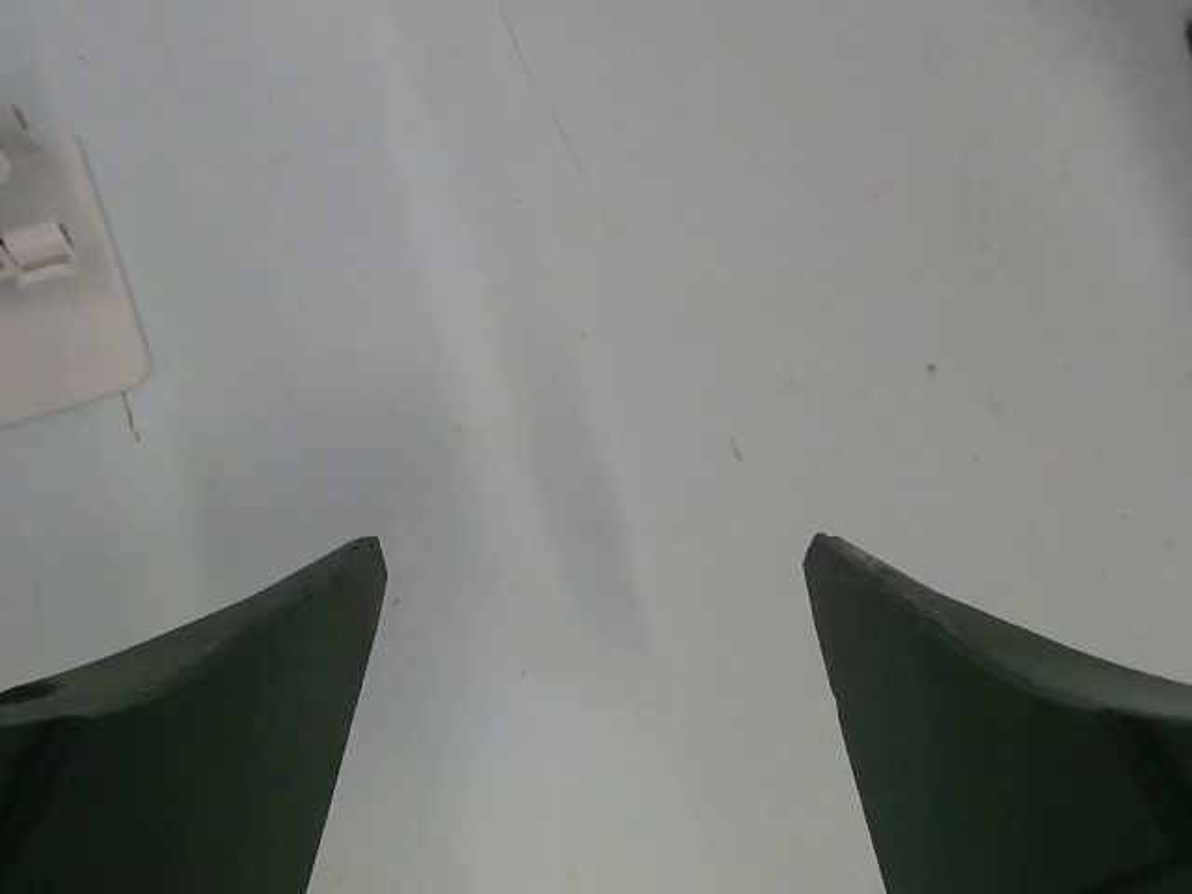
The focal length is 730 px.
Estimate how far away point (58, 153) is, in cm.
28.3
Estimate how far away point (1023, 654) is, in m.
0.085
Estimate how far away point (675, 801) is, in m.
0.290
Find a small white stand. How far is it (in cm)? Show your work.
Position in the image: (71, 343)
Edges: (74, 138), (74, 405)
Apparent size = 405 - 138 = 267 px
Real size: about 10.7 cm
Depth = focal length * real size / apparent size = 730 * 10.7 / 267 = 29.3 cm
